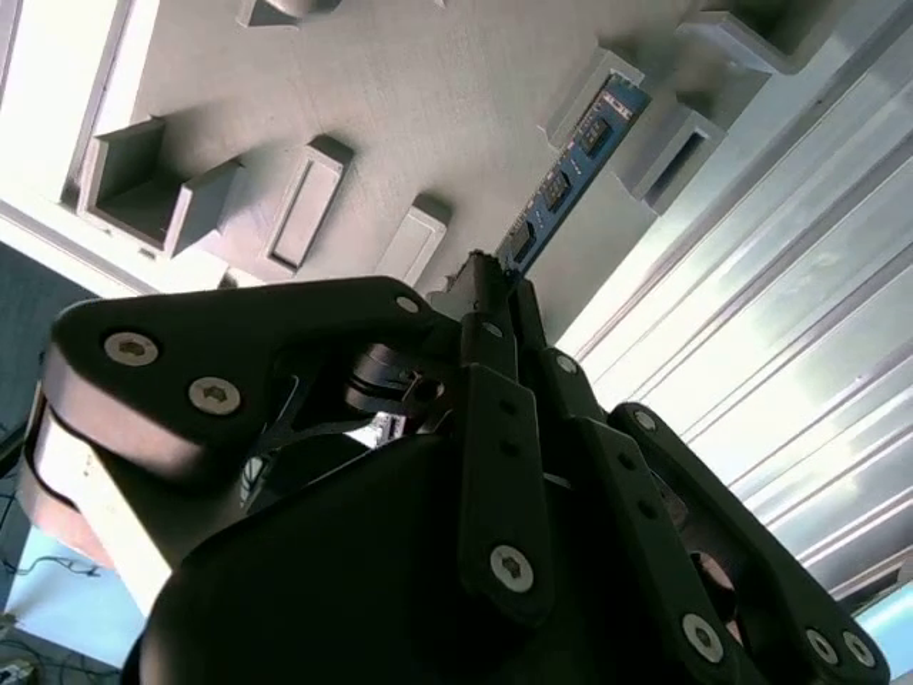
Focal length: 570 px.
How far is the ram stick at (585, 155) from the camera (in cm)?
14.4
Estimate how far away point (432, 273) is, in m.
0.253
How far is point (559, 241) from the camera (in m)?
0.241
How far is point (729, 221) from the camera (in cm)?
23.6
